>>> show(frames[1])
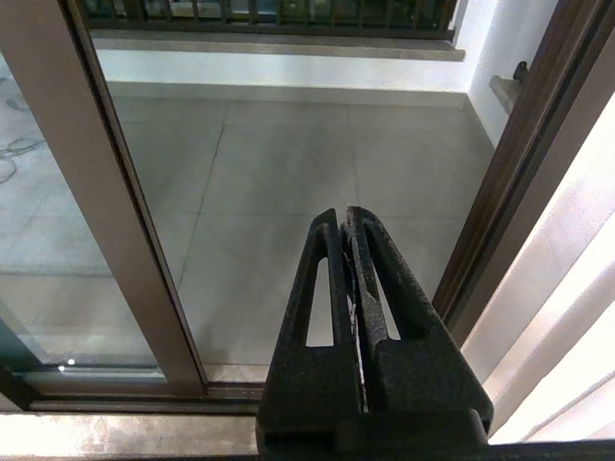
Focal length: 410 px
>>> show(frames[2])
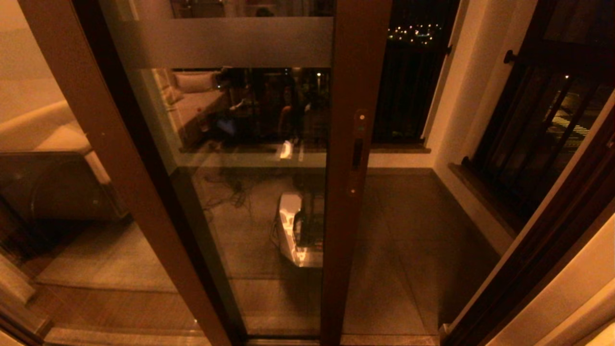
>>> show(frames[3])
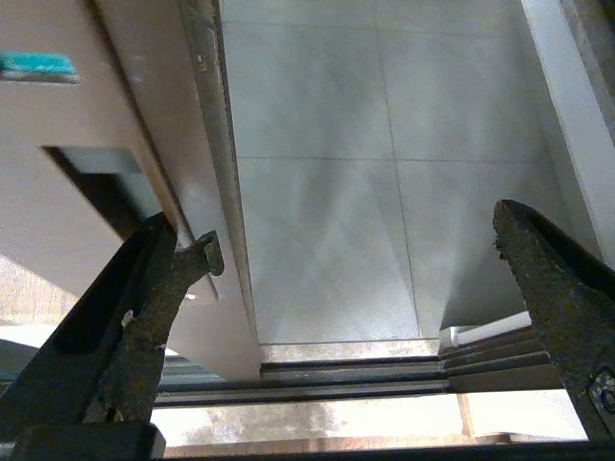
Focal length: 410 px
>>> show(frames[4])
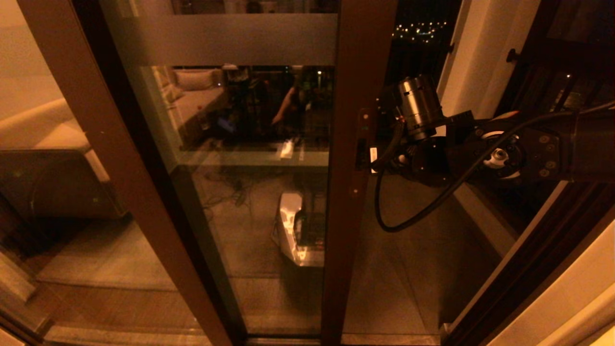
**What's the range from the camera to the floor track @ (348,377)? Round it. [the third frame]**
Approx. 1.1 m.

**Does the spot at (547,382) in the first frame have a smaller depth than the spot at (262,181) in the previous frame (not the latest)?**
Yep.

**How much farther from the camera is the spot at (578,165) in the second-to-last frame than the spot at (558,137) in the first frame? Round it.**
0.9 m.

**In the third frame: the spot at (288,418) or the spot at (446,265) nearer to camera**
The spot at (288,418).

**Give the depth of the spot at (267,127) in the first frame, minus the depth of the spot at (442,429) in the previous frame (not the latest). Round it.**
0.8 m.

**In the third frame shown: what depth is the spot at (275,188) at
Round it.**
Approx. 1.3 m.

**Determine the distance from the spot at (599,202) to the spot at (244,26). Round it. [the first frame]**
Approx. 1.9 m.

